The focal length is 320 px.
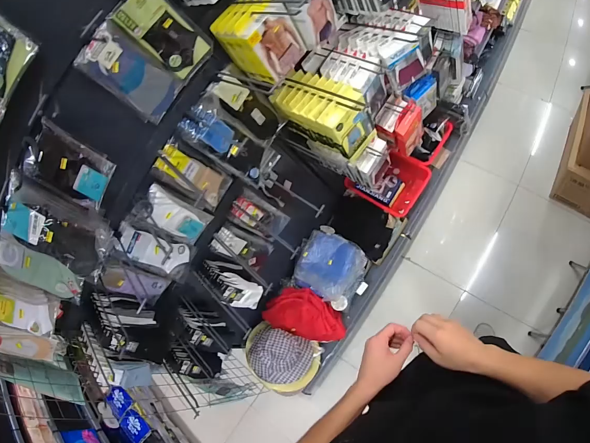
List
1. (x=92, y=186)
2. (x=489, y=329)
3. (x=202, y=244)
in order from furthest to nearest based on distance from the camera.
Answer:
(x=489, y=329) > (x=202, y=244) > (x=92, y=186)

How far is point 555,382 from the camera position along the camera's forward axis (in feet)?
0.98

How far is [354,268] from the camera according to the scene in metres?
1.30

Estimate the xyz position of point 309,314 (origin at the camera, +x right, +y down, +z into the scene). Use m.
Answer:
(0.053, 0.395, 1.322)

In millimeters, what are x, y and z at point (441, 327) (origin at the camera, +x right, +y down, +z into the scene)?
(231, 177, 464)

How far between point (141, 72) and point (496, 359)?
84.0cm

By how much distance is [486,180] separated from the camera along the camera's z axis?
2168 mm

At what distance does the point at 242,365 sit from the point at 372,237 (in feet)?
2.75

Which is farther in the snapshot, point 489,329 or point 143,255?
point 489,329

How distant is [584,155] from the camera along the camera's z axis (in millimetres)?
812

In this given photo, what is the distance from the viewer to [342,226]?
4.759 feet

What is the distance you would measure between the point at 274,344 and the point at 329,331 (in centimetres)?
24.8

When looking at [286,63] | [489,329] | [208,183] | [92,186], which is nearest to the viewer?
[92,186]

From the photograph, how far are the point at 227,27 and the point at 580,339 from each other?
126.4 centimetres

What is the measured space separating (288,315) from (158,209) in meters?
0.80

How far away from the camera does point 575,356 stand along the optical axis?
55.3 cm

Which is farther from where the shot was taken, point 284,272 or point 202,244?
point 284,272

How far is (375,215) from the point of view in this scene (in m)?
1.43

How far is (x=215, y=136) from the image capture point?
2.430 ft

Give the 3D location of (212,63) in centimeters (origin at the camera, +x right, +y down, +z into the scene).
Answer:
(-22.5, -39.6, 73.7)

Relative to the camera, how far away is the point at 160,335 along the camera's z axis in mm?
926

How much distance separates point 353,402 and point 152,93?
0.71m

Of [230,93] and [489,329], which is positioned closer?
[230,93]
